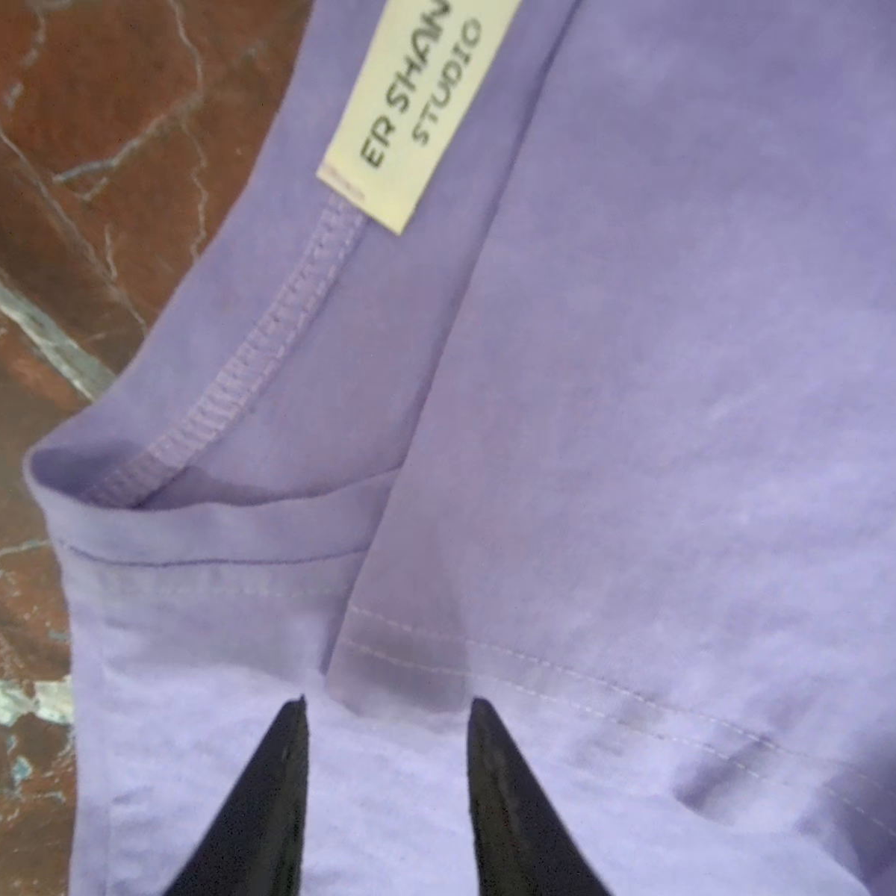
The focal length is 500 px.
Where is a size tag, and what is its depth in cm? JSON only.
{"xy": [436, 42], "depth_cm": 7.8}
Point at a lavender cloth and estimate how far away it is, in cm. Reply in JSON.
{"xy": [650, 455], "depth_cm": 9.2}
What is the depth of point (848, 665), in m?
0.10
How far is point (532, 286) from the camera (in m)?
0.09
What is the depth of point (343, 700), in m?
0.10
